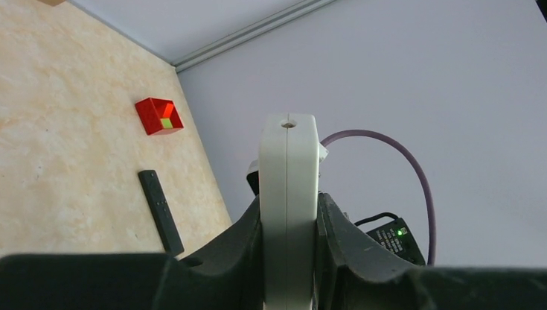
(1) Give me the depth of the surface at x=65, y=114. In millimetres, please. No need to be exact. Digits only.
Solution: 443
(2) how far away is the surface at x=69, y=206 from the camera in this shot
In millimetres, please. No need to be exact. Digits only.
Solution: 391
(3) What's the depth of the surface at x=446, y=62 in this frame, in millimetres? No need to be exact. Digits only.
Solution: 803
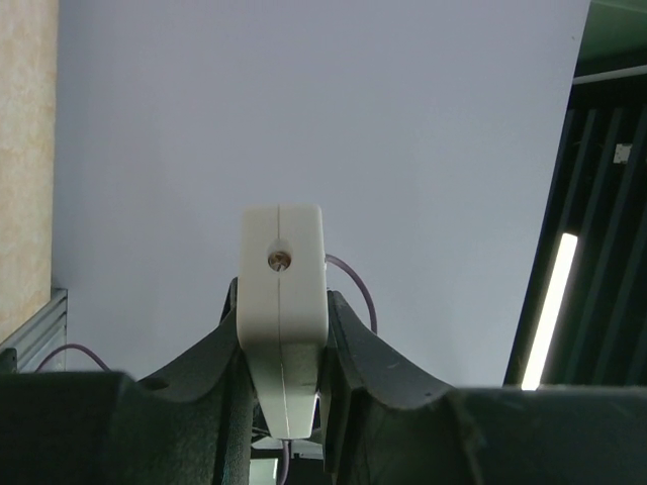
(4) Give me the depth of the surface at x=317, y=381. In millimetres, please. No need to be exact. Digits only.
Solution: 118
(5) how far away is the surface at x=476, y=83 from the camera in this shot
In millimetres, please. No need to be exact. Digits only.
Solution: 832
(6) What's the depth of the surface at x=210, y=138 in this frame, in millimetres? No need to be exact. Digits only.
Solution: 767
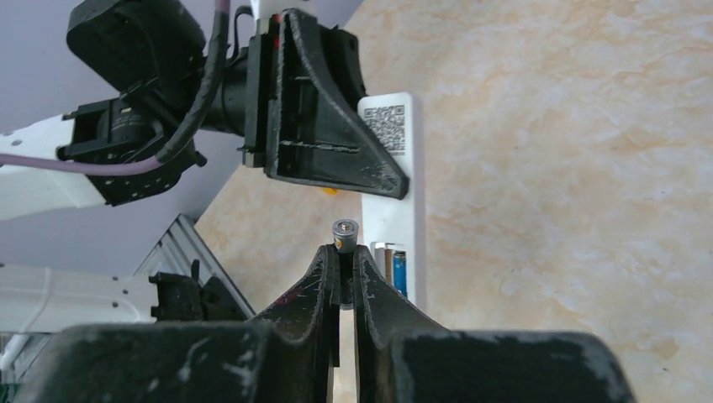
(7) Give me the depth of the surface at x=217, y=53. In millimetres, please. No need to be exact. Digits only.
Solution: 196
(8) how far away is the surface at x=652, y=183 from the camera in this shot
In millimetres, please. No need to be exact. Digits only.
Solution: 361
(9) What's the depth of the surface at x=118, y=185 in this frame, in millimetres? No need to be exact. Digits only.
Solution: 281
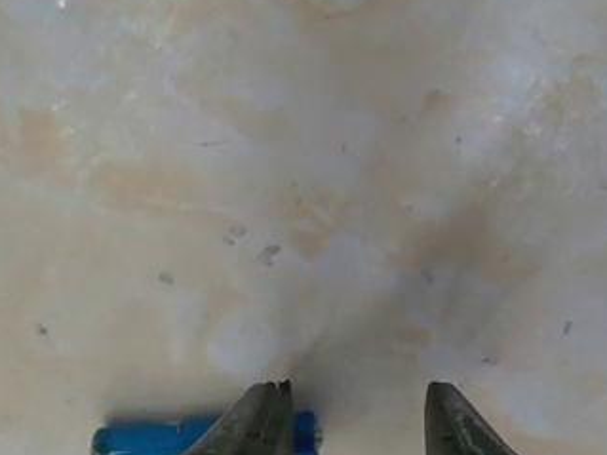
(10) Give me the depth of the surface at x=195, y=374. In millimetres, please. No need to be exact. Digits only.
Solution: 157
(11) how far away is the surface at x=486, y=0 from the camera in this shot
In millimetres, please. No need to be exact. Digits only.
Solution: 127
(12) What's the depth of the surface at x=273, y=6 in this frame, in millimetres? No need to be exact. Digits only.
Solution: 129
